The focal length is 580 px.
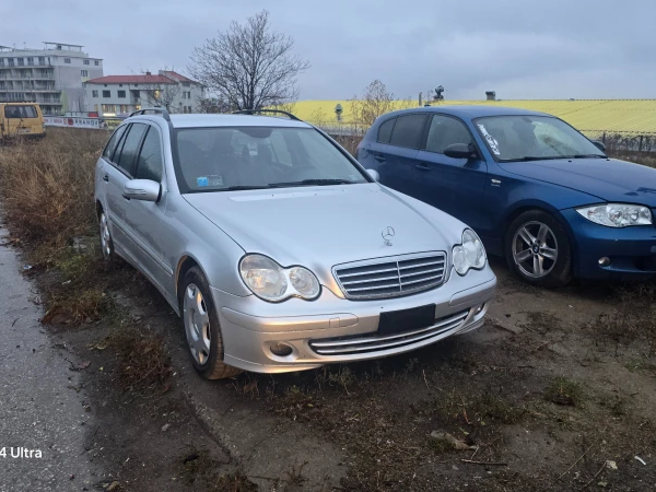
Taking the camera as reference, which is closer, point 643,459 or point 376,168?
point 643,459

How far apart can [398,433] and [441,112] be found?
4471 millimetres

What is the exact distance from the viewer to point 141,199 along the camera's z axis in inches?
165

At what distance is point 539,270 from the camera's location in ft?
17.0

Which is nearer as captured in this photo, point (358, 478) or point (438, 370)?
point (358, 478)

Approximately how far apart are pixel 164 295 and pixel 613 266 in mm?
3539

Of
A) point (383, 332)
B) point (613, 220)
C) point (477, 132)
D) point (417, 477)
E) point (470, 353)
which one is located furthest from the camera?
point (477, 132)

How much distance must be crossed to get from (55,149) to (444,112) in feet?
36.6

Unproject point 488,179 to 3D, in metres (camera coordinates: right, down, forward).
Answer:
(1.55, -0.64, 5.63)

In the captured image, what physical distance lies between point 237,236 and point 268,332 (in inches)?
24.7

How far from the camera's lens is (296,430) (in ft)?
10.1

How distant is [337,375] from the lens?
3437mm

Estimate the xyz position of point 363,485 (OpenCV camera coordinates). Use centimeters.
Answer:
(16, 108, 263)

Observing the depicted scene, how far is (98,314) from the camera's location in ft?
16.1

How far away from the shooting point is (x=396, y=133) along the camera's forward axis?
7.19 metres

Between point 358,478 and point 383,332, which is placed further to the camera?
point 383,332

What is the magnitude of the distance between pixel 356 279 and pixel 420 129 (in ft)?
13.2

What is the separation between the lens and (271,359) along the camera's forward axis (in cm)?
315

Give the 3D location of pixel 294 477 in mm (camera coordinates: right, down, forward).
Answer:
(-152, 1056, 2675)

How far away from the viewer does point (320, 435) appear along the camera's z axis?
3025 millimetres

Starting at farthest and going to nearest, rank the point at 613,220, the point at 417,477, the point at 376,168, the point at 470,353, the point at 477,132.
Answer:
the point at 376,168
the point at 477,132
the point at 613,220
the point at 470,353
the point at 417,477

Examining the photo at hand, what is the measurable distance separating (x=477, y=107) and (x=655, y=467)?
469 centimetres

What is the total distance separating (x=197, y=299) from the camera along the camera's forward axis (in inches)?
141
